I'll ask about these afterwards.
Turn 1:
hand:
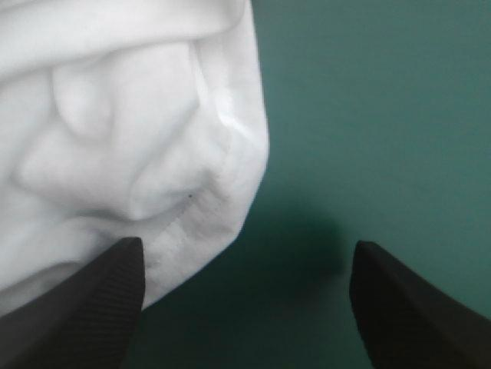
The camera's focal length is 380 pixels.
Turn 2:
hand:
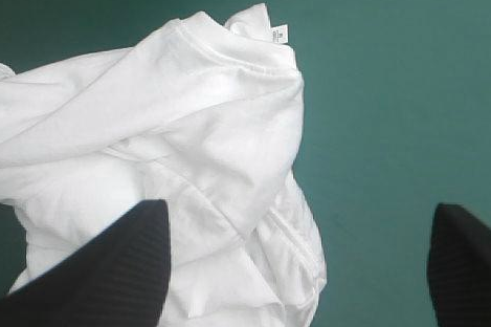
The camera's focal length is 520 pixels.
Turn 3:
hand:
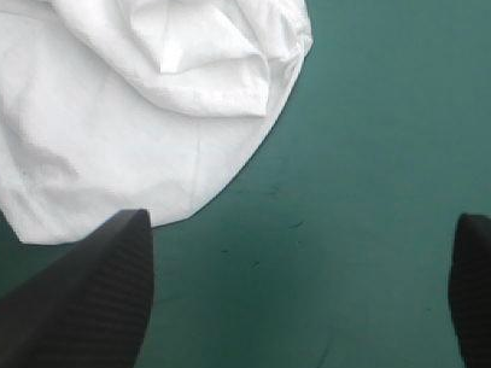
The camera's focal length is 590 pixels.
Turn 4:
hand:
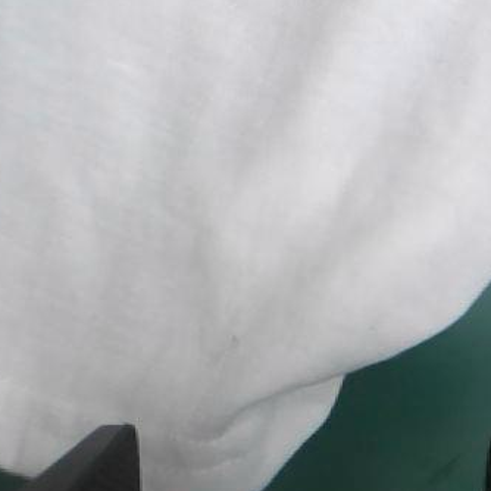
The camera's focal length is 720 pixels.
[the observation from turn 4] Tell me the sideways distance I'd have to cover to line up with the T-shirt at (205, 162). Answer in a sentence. Measured sideways from the fingers, the position of the T-shirt at (205, 162) is 0.9 in to the left.
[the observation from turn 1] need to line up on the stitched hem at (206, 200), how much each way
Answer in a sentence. The in-plane displacement between the gripper axis and the stitched hem at (206, 200) amounts to 0.5 in to the left and 0.8 in up.
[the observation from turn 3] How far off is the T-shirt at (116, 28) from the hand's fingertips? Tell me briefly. The T-shirt at (116, 28) sits 10.1 in from the gripper's fingertips.
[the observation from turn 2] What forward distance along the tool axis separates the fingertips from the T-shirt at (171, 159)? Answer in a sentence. The fingertips would come level with the T-shirt at (171, 159) after a forward move of 8.4 in.
